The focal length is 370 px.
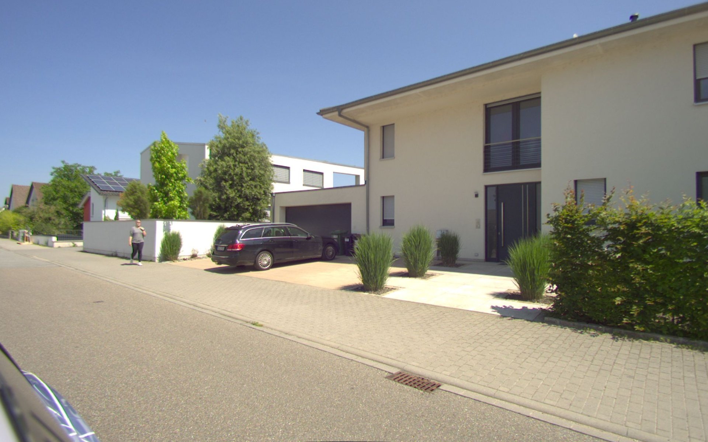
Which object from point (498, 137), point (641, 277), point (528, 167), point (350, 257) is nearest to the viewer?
point (641, 277)

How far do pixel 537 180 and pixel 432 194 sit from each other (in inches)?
137

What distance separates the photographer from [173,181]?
52.5 feet

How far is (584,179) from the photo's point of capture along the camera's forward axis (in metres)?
9.73

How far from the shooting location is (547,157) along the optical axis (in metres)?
10.1

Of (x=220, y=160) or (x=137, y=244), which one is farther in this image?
(x=220, y=160)

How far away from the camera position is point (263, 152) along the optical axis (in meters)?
20.0

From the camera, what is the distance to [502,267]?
10697mm

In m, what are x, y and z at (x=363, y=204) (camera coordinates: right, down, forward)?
(0.62, -0.65, 15.67)

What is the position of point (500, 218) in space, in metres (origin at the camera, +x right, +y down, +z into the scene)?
(4.97, -0.05, 12.07)

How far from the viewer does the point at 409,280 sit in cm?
961

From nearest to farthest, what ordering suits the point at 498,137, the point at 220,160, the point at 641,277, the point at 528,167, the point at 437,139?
1. the point at 641,277
2. the point at 528,167
3. the point at 498,137
4. the point at 437,139
5. the point at 220,160

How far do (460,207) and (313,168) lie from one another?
54.0ft

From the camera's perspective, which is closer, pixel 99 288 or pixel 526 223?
pixel 99 288

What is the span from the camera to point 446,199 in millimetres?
13156

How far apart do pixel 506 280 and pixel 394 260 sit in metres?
2.79

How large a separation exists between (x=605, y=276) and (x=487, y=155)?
739 centimetres

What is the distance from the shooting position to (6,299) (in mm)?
7423

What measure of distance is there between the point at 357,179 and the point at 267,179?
13018 mm

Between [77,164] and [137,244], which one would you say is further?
[77,164]

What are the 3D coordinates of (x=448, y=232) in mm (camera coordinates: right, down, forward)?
(3553, 440, 13038)

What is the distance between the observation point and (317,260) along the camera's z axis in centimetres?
1435

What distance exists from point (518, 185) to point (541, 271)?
5379 mm
